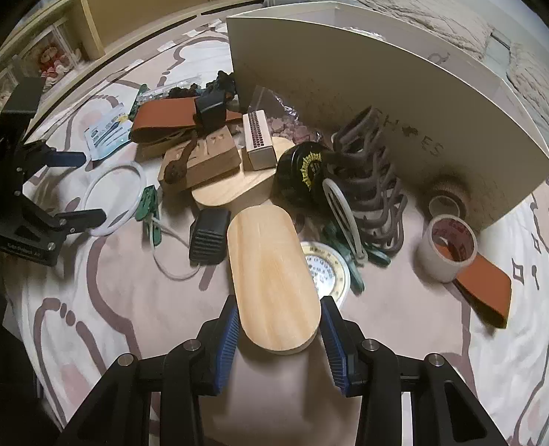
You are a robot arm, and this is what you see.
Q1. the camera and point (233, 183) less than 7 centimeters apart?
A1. No

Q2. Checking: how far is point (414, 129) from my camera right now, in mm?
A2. Around 142 millimeters

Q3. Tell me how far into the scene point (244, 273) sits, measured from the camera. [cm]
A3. Around 11.3 centimeters

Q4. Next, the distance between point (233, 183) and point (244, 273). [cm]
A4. Around 7.2 centimeters

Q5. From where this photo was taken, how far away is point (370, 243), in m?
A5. Around 0.139 meters

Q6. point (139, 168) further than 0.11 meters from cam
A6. Yes

